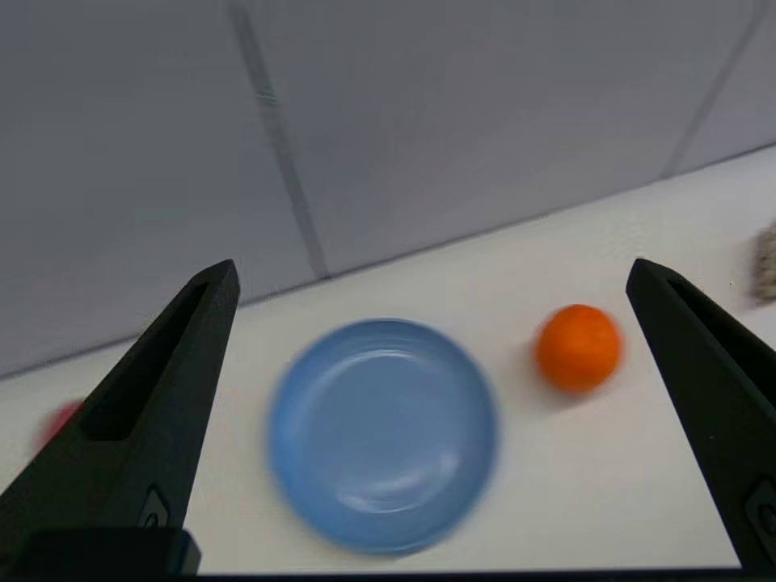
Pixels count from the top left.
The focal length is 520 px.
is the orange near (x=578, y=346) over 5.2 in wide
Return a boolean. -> false
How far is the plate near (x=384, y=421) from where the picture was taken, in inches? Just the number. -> 18.4
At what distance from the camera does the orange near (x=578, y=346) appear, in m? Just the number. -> 0.428
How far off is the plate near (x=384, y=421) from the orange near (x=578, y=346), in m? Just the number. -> 0.180
